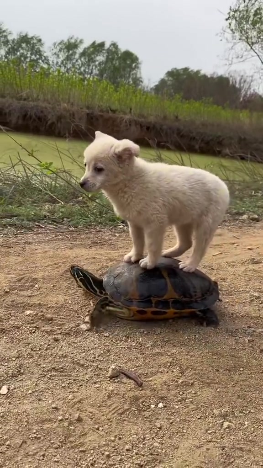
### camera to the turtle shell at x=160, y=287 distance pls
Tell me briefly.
Relative to the camera, the turtle shell at x=160, y=287 sits at a depth of 152 cm.

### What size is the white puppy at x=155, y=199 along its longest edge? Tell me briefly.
From one end to the other, the white puppy at x=155, y=199 is roughly 35 cm.

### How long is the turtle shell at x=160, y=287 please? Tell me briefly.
The span of the turtle shell at x=160, y=287 along its longest direction is 27 cm.

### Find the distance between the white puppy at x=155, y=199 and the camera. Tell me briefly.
From the viewpoint of this photo, the white puppy at x=155, y=199 is 145 cm away.

